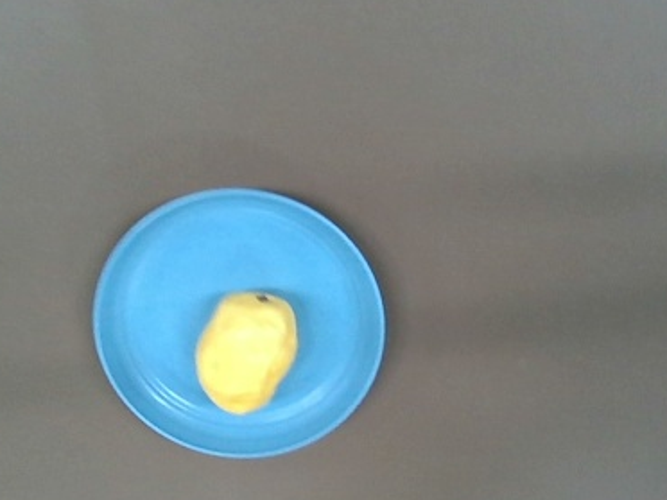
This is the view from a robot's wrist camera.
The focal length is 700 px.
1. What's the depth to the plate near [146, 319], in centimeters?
Roughly 47.8 cm
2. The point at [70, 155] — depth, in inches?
Roughly 17.7 in
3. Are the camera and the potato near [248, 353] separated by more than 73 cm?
No
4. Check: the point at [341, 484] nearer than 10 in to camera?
No
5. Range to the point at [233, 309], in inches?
Roughly 17.9 in
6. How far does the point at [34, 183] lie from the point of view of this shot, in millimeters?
Roughly 453 mm
